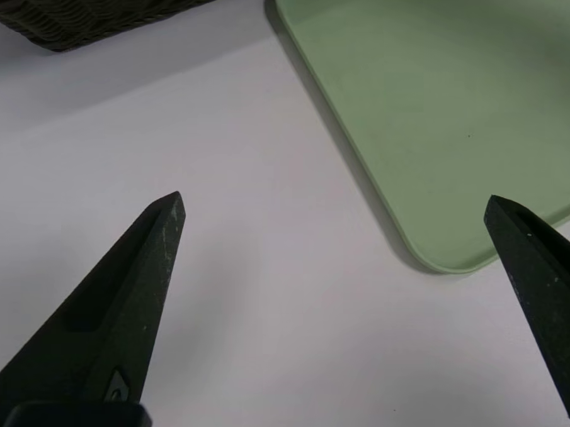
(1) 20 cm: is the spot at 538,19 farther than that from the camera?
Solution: Yes
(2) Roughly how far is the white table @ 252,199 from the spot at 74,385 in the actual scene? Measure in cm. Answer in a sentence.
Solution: A straight line from the white table @ 252,199 to the spot at 74,385 would be 22.1 cm long.
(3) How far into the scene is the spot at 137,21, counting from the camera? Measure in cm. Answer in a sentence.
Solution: From where the picture was taken, the spot at 137,21 is about 30.9 cm away.
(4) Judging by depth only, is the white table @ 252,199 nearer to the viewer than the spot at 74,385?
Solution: No
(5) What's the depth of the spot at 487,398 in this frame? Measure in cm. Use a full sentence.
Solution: The distance from the camera to the spot at 487,398 comes out to 25.1 cm.
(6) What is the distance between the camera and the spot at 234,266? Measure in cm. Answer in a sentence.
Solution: Seen from the camera, the spot at 234,266 lies at a depth of 27.0 cm.
